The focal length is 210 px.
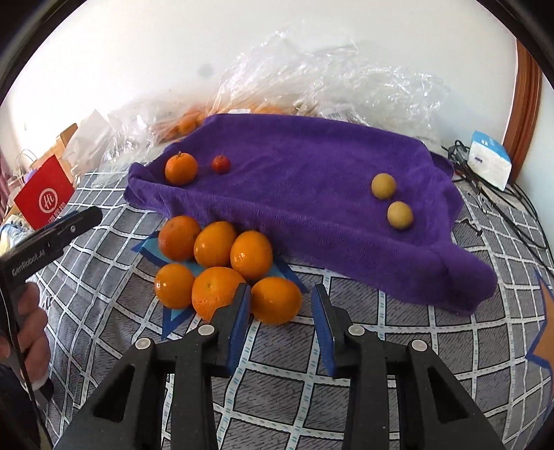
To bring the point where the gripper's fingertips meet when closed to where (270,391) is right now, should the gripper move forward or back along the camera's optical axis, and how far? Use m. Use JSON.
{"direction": "back", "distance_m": 0.027}

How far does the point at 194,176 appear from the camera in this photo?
0.779ft

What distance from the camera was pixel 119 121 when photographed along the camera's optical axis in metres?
0.32

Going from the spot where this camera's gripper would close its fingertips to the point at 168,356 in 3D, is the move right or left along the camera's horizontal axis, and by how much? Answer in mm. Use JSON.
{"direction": "left", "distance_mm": 43}

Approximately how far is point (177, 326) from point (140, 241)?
111 mm

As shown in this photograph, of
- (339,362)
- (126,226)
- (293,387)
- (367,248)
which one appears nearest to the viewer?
(339,362)

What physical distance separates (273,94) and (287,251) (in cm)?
33.3

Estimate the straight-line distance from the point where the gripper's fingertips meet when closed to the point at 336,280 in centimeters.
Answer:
4.5

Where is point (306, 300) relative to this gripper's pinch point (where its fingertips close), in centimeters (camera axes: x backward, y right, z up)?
(-1.5, 1.7, -0.9)

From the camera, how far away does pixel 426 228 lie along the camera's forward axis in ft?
0.51

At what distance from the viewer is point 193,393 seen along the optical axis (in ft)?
0.14

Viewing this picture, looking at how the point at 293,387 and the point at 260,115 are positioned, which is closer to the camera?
the point at 293,387

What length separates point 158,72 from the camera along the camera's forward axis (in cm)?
36.5

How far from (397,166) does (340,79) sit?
199 mm

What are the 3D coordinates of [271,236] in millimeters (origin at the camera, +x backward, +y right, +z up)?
(-160, -7, -1)

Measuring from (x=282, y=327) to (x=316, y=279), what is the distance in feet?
0.14

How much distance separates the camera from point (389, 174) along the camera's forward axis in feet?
0.75

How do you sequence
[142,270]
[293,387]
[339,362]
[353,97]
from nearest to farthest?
1. [339,362]
2. [293,387]
3. [142,270]
4. [353,97]

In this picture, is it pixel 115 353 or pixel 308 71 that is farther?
pixel 308 71

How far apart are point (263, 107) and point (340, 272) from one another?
0.32m

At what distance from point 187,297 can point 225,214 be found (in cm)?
7.2

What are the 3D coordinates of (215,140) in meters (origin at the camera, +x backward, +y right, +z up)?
(-0.299, -0.103, 0.150)

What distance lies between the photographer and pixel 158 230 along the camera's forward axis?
7.74 inches

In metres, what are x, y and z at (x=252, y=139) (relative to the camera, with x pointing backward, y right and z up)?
(-0.302, -0.044, 0.147)

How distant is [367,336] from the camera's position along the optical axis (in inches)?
2.75

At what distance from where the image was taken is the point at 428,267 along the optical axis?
11.6 cm

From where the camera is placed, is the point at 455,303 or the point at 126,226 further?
the point at 126,226
